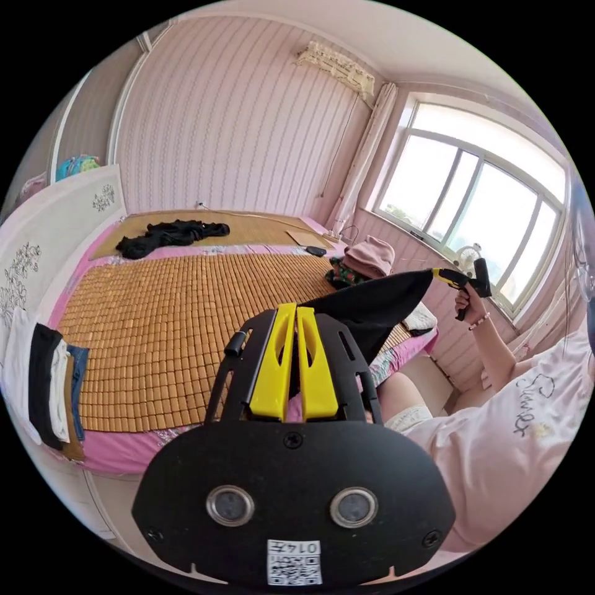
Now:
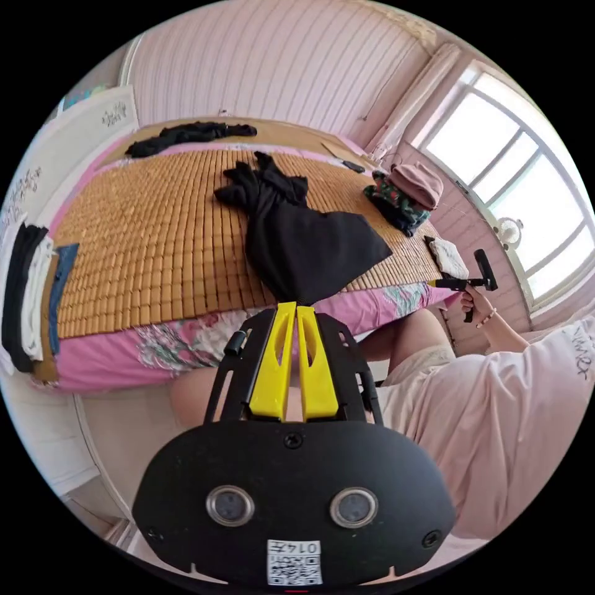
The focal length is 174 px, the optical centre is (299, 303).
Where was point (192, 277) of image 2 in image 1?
[193, 391]
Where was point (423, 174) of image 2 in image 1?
[374, 247]
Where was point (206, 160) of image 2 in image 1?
[188, 269]
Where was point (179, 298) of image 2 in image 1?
[185, 408]
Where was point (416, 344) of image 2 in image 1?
[391, 411]
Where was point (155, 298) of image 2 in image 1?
[166, 408]
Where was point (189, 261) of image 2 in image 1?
[189, 377]
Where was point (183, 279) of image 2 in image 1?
[186, 392]
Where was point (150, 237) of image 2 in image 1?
[152, 353]
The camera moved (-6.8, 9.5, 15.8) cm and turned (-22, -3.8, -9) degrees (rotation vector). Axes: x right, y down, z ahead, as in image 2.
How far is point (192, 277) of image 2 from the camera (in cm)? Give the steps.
In image 1: (193, 391)
Lens distortion: too large to triangulate
Depth ≈ 38.0 cm
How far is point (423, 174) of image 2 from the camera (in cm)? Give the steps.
In image 1: (374, 247)
Lens distortion: too large to triangulate
Depth ≈ 70.6 cm
